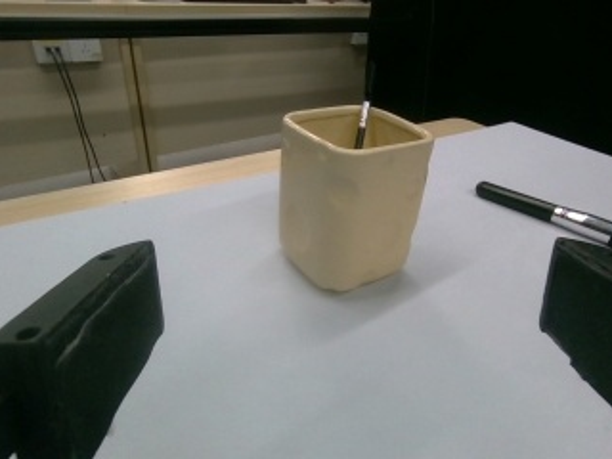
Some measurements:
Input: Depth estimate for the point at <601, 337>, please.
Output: Around 0.077 m
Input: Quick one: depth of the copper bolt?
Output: Copper bolt not found
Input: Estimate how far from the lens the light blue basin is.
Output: Not visible
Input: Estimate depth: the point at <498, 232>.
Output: Around 0.379 m
